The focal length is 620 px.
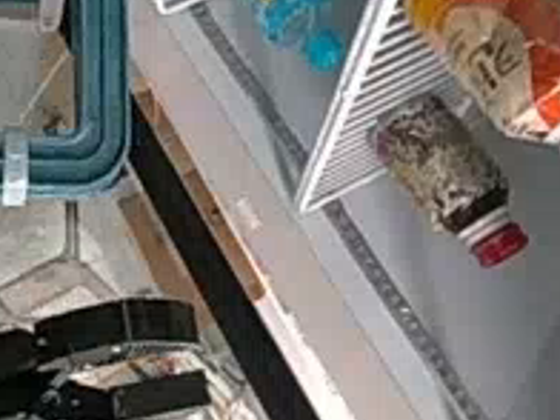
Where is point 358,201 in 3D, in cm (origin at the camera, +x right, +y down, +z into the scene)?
(7.6, -1.0, 65.7)

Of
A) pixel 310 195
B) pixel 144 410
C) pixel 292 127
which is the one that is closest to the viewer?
pixel 144 410

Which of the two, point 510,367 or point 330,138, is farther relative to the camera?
point 510,367

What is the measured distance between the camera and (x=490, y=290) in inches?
25.26

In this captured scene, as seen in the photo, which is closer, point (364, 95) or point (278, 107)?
point (364, 95)

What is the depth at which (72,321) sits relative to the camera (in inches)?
13.20

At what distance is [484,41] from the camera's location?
306 mm

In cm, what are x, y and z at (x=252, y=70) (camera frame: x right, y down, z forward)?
(-3.3, -16.0, 70.4)

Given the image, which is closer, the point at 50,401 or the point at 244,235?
the point at 50,401

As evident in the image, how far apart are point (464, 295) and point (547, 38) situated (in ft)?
1.247

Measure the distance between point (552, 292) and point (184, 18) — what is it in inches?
19.12

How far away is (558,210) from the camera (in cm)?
68.5

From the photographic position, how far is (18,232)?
2542 millimetres

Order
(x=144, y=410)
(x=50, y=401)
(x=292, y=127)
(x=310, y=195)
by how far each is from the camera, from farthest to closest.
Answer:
(x=292, y=127)
(x=310, y=195)
(x=144, y=410)
(x=50, y=401)

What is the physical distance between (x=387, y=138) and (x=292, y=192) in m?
0.170

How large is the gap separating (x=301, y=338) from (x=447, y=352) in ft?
0.432

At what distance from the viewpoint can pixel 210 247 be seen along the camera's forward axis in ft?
2.040

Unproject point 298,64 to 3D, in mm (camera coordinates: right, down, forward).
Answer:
(19, -167, 714)

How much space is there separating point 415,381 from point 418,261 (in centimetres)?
11.4

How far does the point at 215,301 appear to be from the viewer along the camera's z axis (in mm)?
610

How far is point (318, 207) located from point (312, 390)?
7.01 inches

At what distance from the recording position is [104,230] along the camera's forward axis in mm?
2873

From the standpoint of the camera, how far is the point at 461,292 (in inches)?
25.07
